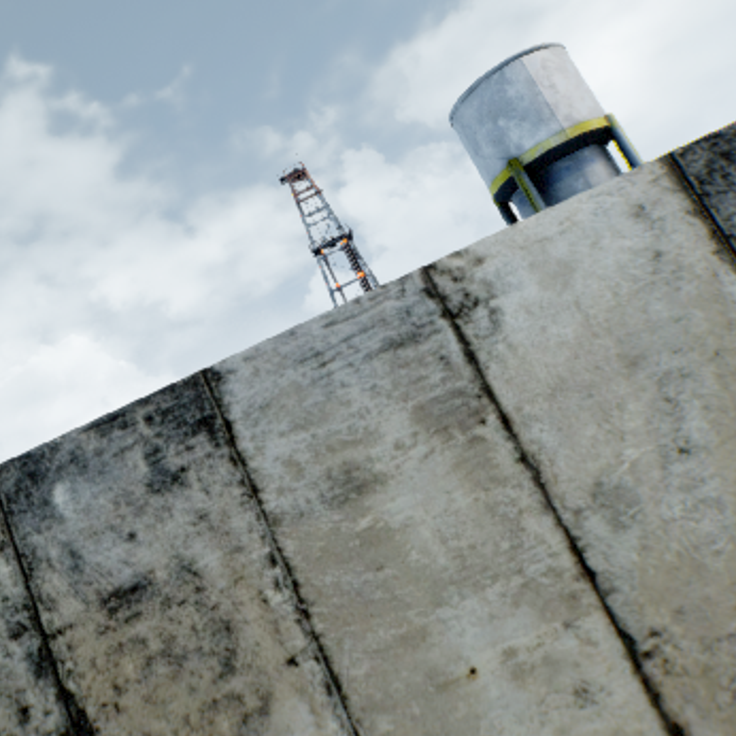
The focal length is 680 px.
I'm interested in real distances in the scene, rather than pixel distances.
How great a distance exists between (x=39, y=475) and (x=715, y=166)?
359cm

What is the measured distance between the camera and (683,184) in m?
3.47

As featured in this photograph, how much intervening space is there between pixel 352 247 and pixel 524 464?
74208 mm

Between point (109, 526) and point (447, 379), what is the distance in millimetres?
1795

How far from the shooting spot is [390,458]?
329 centimetres

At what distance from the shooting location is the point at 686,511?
3.27m

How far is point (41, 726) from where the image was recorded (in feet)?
10.2

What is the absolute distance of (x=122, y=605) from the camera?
10.4 feet

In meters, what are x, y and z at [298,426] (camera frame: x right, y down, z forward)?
(-0.35, 0.28, 3.30)

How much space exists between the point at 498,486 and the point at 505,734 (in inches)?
41.1

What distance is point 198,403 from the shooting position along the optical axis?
130 inches

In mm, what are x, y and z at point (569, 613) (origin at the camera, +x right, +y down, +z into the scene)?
(831, 1061, 3201)

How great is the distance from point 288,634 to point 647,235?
2.50m

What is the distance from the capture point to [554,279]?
11.2 ft

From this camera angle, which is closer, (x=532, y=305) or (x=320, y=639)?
(x=320, y=639)

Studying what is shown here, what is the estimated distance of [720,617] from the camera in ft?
10.5

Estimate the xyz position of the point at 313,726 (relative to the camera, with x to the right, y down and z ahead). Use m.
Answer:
(-0.27, 1.61, 3.12)

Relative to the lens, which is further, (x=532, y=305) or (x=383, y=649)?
(x=532, y=305)

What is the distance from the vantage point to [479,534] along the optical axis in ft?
10.6

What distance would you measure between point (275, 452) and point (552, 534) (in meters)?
1.29
